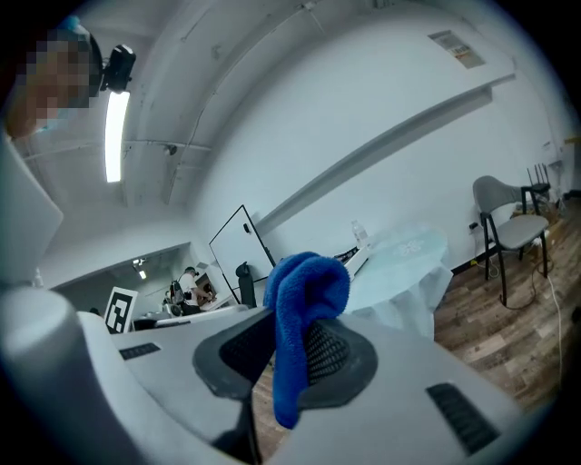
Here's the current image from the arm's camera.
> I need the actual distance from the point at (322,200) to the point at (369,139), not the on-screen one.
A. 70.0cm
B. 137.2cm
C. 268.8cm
A.
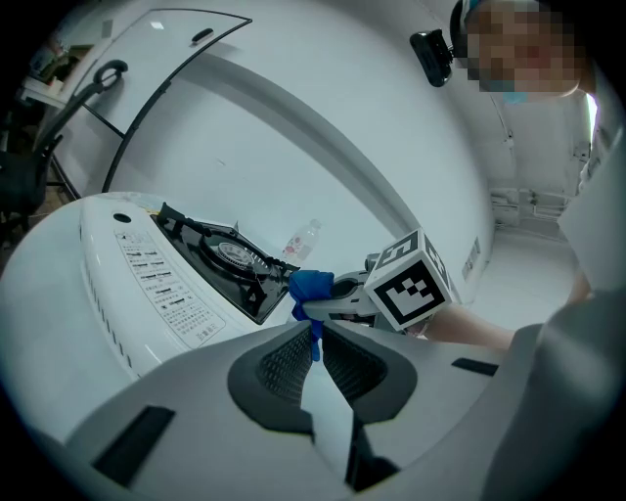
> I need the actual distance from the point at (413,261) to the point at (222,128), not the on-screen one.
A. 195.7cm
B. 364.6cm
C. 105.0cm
C.
